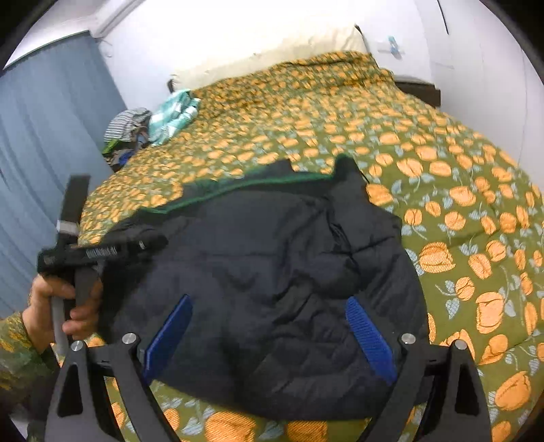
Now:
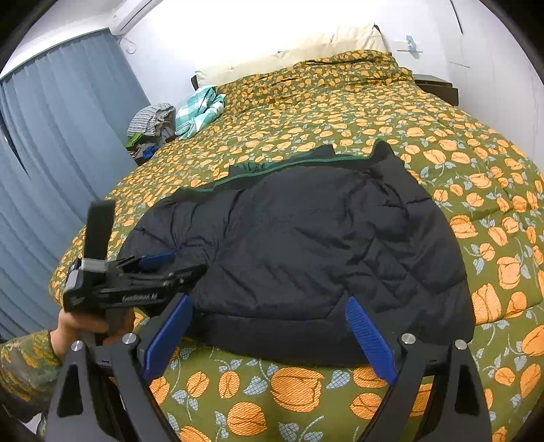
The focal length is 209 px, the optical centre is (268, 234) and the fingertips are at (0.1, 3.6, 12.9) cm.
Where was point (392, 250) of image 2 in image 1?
[332, 309]
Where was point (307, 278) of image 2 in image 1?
[228, 338]
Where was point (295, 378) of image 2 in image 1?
[229, 424]
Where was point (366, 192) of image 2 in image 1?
[313, 231]
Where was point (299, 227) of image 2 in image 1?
[230, 274]
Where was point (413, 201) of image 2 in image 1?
[367, 246]
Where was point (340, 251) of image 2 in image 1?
[268, 308]
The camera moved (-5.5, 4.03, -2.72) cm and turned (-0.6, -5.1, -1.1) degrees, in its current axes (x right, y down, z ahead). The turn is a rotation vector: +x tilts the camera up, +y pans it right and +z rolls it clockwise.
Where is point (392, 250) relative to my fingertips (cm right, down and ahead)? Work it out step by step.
Match in image 1: (332, 309)
Lens distortion: significant, but it mostly cancels in the depth
Corrected for the turn = (332, 309) rotated by (0.6, 5.1, 1.1) degrees = (351, 310)
Shift in y = 310 - 250 = 60 px
Pixels from centre = 310 - 234 = 76 px
Depth = (focal length * move down - pixels from centre * move ahead) / shift = (209 * 4.03 - 76 * (-2.72)) / 60 = (842.27 - (-206.72)) / 60 = 1048.99 / 60 = 17.5 cm
Right of the camera: about 11.8 cm
Down from the camera: about 1.5 cm
Offset = (right, down, depth) - fingertips = (11.8, 1.5, 17.5) - (0.1, 3.6, 12.9) = (11.7, -2.1, 4.6) cm
Between the fingers? no
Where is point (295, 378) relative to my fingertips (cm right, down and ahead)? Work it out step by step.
Match in image 1: (229, 424)
Lens distortion: too large to triangulate
Depth by eye: about 17.1 cm
Right of the camera: about 2.7 cm
Down from the camera: about 14.3 cm
Offset = (right, down, depth) - fingertips = (2.7, 14.3, 17.1) - (0.1, 3.6, 12.9) = (2.6, 10.7, 4.2) cm
Between the fingers? no
